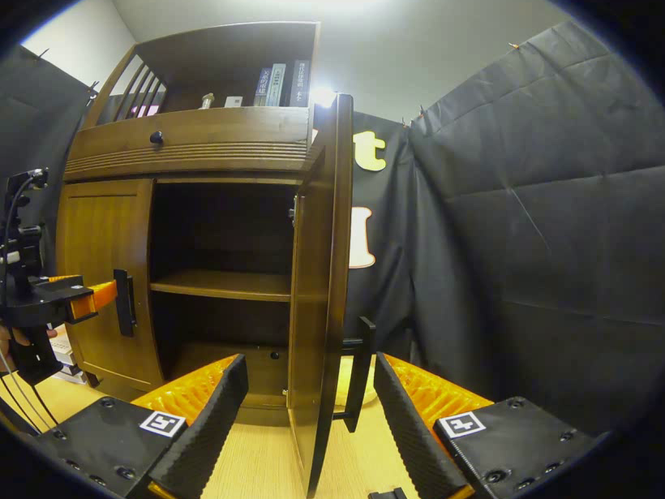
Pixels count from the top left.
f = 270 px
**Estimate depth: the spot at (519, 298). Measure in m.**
Depth: 0.643 m.

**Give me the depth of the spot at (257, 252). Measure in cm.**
The spot at (257, 252) sits about 73.6 cm away.

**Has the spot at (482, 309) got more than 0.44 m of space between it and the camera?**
Yes.

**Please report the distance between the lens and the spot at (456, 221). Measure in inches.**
Roughly 36.0 in from the viewpoint.

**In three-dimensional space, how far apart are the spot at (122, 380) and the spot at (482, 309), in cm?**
About 106.2 cm, straight-line.

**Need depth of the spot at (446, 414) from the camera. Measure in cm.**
Maybe 7.9 cm.

